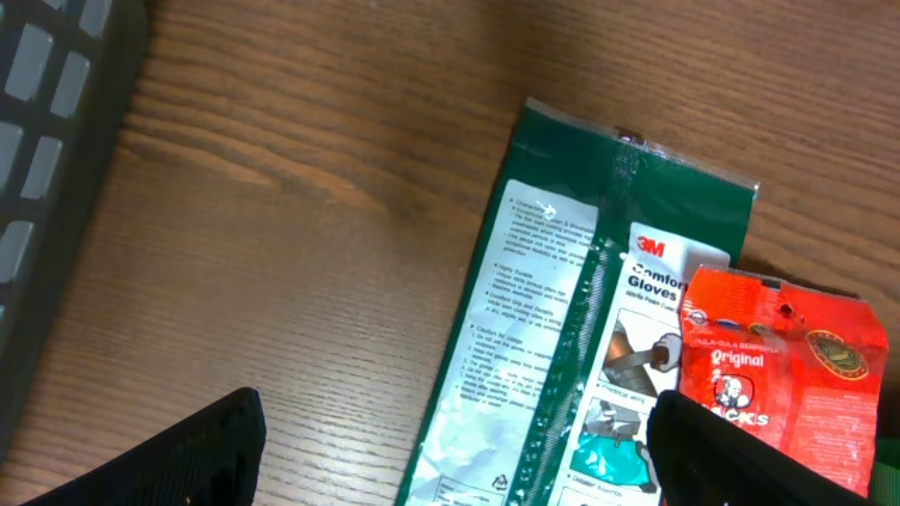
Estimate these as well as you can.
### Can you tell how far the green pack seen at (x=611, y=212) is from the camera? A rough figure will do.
Maybe 245 millimetres.

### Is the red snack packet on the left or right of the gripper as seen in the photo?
Right, judging by the image.

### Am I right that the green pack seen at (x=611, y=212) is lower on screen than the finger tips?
No.

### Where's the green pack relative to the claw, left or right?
Hmm, right.

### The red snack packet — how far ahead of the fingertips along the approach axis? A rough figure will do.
Close to 114 millimetres.

